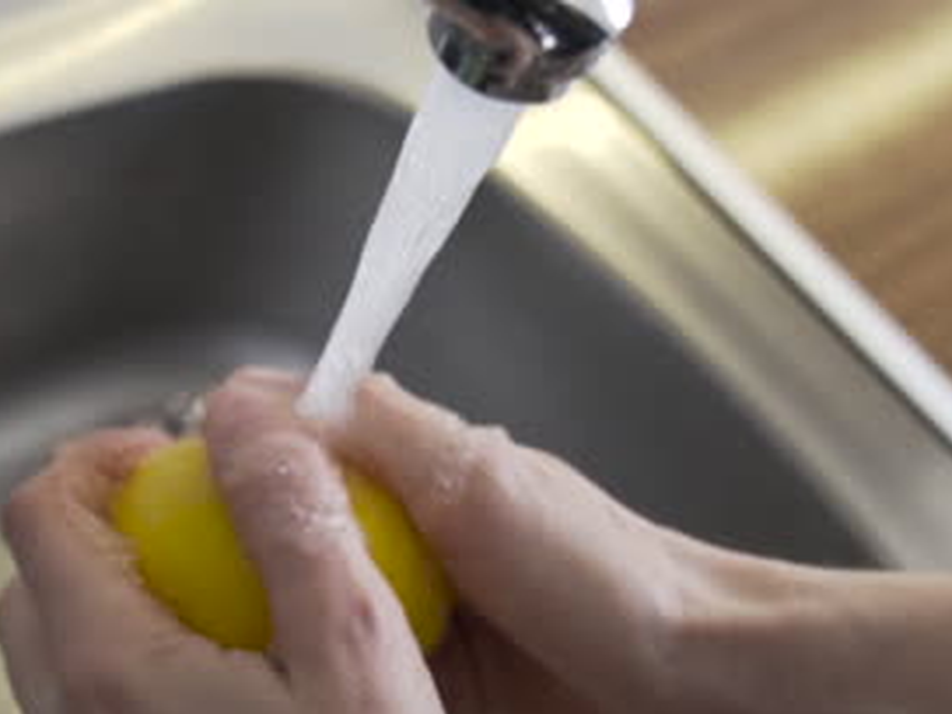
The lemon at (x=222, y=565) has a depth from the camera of 570 millimetres.
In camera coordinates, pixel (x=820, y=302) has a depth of 704 millimetres.
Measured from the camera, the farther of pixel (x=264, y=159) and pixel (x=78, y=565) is pixel (x=264, y=159).
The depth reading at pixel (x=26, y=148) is 717 millimetres.
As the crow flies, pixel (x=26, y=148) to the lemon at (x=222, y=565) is 196 millimetres.
